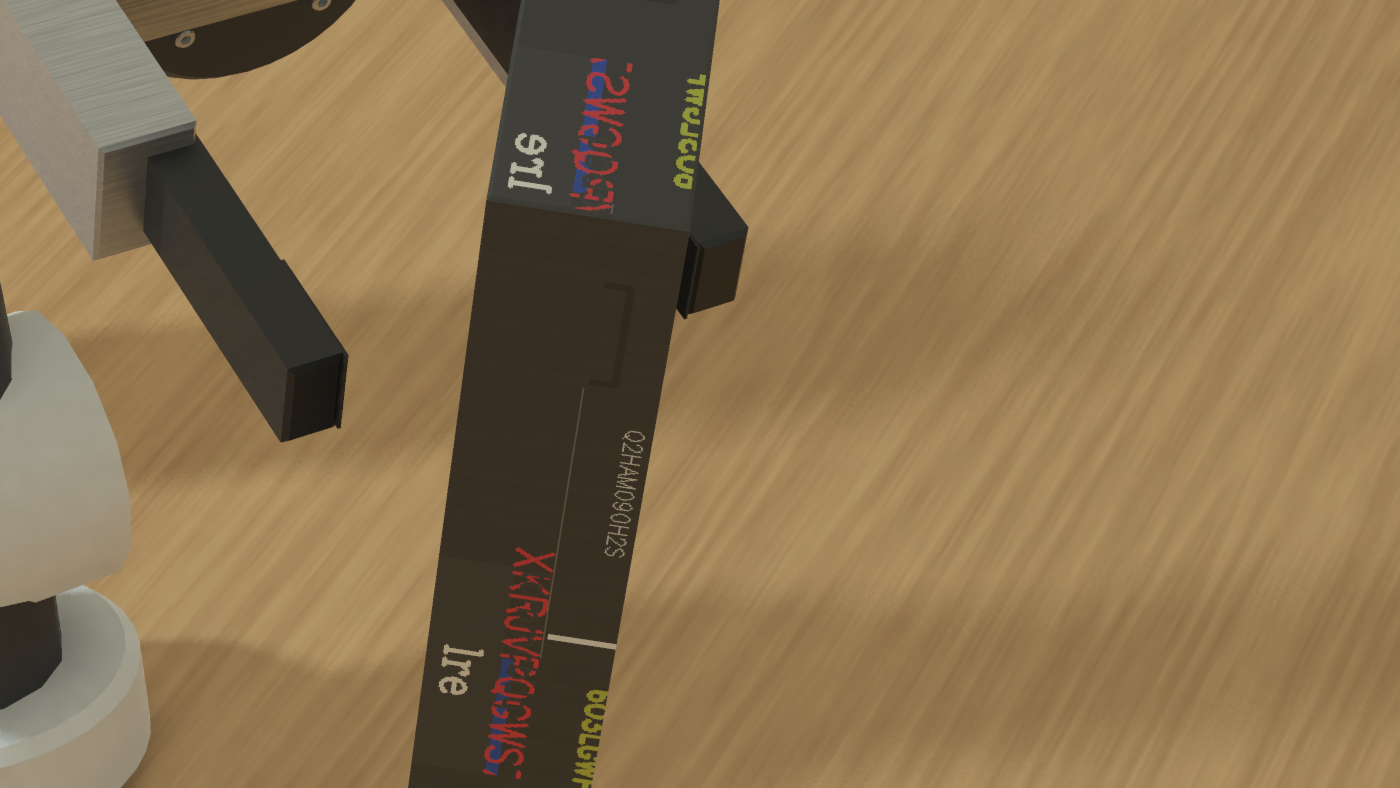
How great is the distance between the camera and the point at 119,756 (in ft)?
4.562

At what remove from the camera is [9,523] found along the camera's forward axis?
52.79 inches

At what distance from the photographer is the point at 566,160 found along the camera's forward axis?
0.882 m

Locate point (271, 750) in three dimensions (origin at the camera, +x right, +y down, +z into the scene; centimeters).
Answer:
(-12.8, 10.7, 141.4)

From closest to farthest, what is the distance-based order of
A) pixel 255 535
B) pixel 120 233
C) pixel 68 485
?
pixel 120 233 → pixel 68 485 → pixel 255 535

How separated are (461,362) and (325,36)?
257mm

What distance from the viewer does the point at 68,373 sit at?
135.4 centimetres

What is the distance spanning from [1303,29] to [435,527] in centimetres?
44.7

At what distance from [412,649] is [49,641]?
12.3 centimetres

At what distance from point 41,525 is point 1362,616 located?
40.3 centimetres

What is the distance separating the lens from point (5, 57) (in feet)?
3.332

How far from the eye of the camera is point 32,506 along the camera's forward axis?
4.408 ft

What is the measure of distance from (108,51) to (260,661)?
48.0cm

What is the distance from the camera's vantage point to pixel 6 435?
4.399ft

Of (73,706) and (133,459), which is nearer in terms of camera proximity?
(73,706)

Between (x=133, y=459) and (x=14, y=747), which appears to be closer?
(x=14, y=747)

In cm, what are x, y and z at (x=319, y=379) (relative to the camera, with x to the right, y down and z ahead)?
(-7.7, -0.3, 95.6)

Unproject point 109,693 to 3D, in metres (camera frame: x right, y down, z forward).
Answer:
(-0.173, 0.088, 1.384)

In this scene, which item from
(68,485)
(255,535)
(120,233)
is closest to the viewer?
(120,233)

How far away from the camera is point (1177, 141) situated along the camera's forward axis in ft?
5.607

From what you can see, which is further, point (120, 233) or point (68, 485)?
point (68, 485)

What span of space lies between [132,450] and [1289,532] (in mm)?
382

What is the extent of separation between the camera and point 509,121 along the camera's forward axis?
88.7 centimetres
